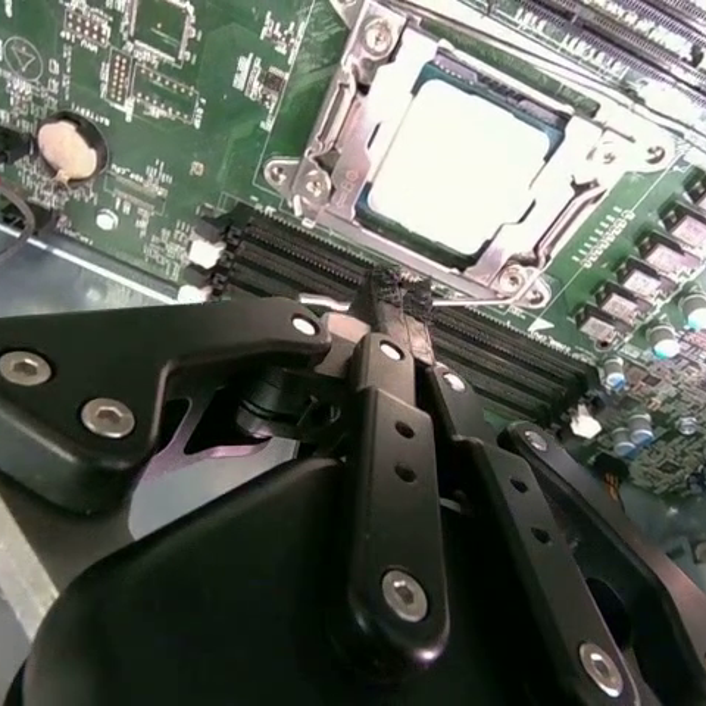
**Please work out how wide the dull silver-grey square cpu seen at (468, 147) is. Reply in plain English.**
The width across the dull silver-grey square cpu seen at (468, 147) works out to 4.3 centimetres.

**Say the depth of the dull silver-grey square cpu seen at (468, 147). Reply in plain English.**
The dull silver-grey square cpu seen at (468, 147) appears at a camera distance of 16.1 centimetres.

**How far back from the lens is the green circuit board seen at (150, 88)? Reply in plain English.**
In this image, the depth of the green circuit board seen at (150, 88) is roughly 17.5 centimetres.

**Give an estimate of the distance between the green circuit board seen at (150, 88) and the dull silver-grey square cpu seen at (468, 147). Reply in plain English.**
The straight-line distance between the green circuit board seen at (150, 88) and the dull silver-grey square cpu seen at (468, 147) is 9.7 centimetres.

